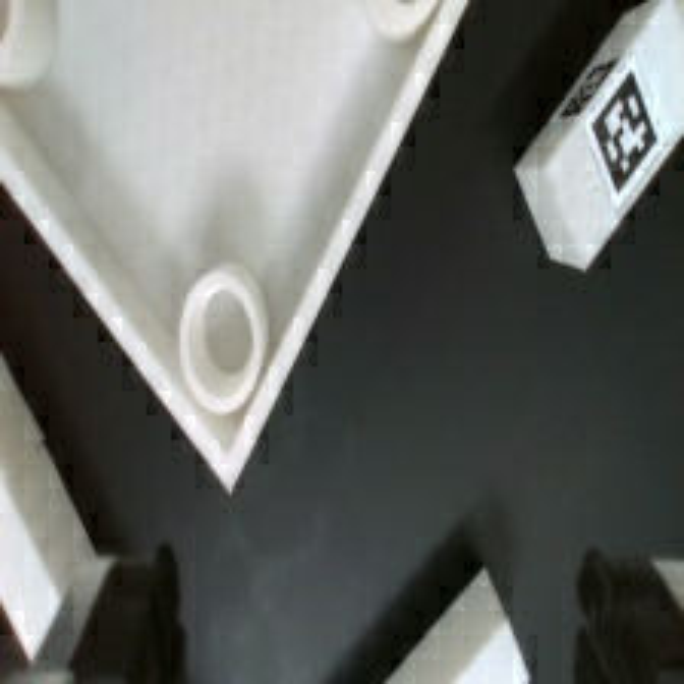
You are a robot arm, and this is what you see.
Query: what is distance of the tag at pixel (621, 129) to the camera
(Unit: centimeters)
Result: 19.4 cm from the camera.
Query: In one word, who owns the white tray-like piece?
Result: Unknown
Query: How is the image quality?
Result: Low resolution, with visible compression artifacts.
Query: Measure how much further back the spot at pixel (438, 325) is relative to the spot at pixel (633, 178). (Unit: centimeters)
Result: By about 3.2 cm.
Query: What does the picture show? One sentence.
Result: A white tray-like piece with round hollow posts in its corners lies on a dark surface, with other white pieces around it, one bearing black-and-white square markers, and dark gripper fingers at the bottom edge.
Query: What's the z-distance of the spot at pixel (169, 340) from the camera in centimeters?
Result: The depth is 21.5 cm.
